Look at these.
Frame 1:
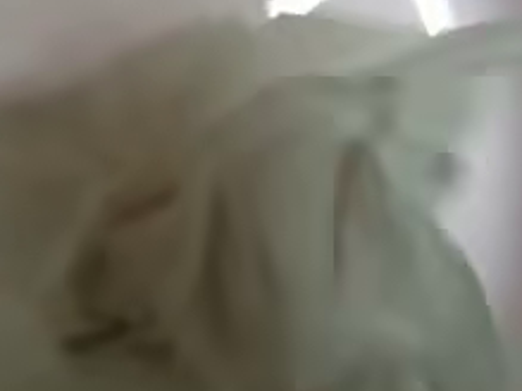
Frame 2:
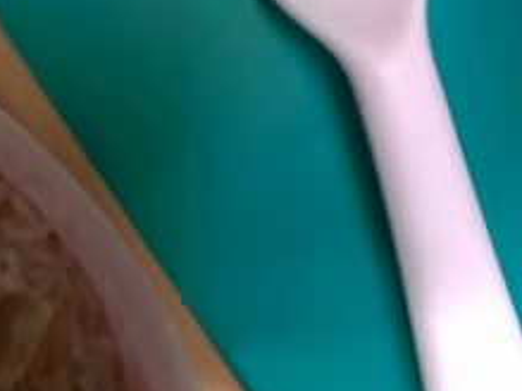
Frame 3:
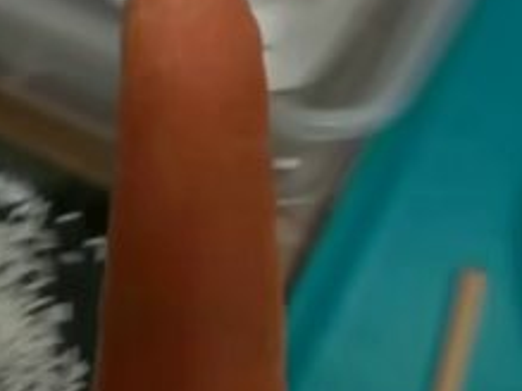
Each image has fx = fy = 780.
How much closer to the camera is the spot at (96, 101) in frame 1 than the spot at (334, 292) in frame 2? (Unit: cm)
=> 2.0
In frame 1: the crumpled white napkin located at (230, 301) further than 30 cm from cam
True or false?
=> false
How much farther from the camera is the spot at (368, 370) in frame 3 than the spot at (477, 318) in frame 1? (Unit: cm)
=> 14.1
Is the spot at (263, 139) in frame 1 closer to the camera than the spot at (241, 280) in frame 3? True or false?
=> false
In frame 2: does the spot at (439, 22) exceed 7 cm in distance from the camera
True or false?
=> true
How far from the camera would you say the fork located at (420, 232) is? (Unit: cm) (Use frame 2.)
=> 12.7
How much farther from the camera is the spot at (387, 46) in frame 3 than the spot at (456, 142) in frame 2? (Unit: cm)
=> 14.8
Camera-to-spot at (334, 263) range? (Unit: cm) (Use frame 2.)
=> 13.1
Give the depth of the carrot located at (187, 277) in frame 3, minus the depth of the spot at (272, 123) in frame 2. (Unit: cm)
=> -4.7
